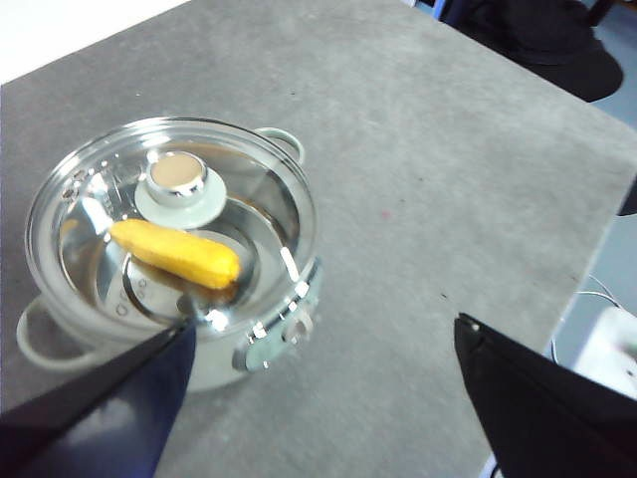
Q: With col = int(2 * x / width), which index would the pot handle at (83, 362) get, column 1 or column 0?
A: column 0
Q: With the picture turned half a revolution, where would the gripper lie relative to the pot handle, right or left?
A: left
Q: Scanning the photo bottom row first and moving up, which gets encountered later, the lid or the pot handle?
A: the lid
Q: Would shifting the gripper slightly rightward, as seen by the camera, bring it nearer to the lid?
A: no
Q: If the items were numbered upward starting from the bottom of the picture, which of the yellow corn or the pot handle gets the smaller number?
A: the pot handle
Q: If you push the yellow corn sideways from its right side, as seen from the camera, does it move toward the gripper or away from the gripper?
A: away from the gripper
